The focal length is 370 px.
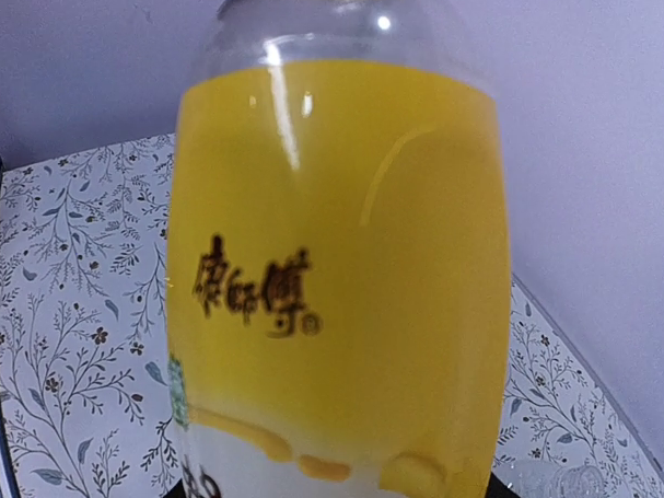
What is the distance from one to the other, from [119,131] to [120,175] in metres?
0.147

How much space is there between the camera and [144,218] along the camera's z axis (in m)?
0.458

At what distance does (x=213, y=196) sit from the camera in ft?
0.168

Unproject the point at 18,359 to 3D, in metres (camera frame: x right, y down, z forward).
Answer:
(-0.333, 0.119, 0.286)

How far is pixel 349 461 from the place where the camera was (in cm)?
4.6

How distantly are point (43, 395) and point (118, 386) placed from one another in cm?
8.6

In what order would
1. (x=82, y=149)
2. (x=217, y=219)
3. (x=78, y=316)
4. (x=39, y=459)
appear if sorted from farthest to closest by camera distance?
(x=82, y=149) > (x=78, y=316) > (x=39, y=459) > (x=217, y=219)

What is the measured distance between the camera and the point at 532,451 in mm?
366

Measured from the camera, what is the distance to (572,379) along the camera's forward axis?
45.2cm

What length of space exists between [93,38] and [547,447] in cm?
86.7

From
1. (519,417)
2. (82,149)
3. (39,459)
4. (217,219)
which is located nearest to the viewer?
(217,219)

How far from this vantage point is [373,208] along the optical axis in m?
0.047

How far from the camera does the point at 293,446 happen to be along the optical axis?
4.6 centimetres

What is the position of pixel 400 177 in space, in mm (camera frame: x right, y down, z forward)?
(9, -9, 48)

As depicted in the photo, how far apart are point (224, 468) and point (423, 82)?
65mm

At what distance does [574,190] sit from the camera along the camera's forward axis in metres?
0.462

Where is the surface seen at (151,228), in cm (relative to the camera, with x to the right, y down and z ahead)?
(-23.7, -2.7, 45.0)

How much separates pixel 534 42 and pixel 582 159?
0.617ft

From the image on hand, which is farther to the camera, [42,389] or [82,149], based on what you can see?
[82,149]

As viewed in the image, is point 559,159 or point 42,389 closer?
point 42,389

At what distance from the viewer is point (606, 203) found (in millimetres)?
423

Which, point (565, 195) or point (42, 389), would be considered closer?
point (42, 389)

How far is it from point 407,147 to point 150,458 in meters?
0.355
